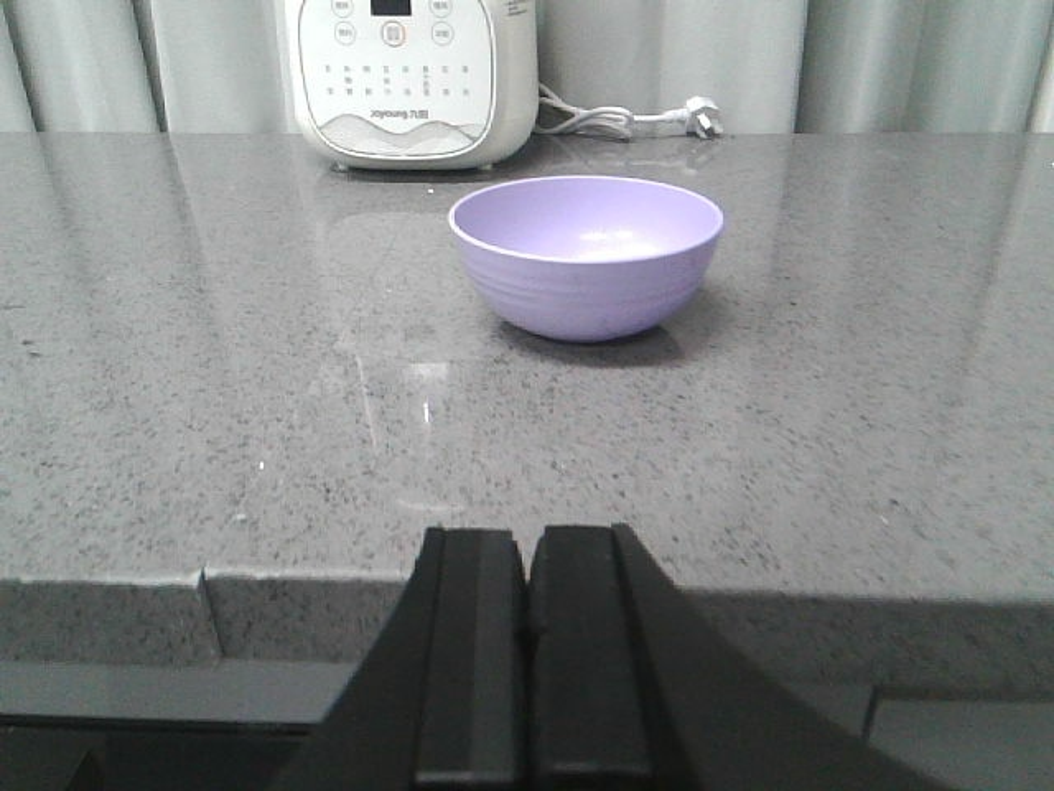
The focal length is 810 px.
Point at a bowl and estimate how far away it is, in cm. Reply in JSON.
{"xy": [601, 234], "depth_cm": 46.0}
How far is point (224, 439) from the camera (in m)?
0.334
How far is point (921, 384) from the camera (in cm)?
36.7
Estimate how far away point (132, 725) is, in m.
0.322
